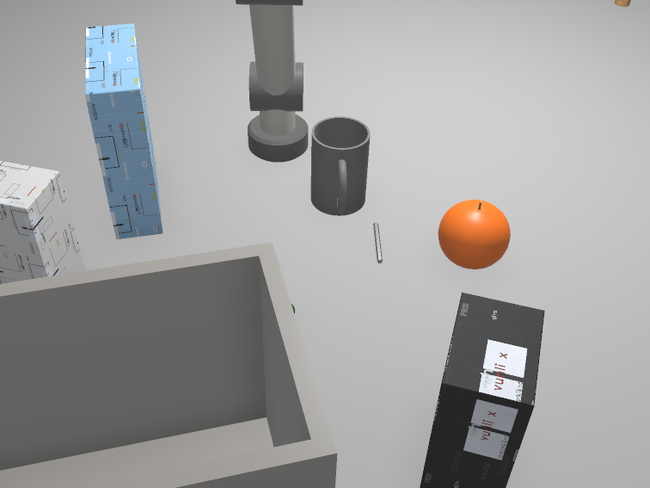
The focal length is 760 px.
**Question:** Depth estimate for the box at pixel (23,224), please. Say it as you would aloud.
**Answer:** seven hundred thirty-four millimetres

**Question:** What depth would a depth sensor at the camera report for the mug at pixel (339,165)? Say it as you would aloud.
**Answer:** nine hundred thirteen millimetres

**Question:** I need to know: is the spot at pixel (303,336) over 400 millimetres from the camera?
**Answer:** yes

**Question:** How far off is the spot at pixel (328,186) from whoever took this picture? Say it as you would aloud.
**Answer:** nine hundred fifty-two millimetres

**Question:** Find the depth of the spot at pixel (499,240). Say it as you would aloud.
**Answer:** eight hundred sixty-seven millimetres

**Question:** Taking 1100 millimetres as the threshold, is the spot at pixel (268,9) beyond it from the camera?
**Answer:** no

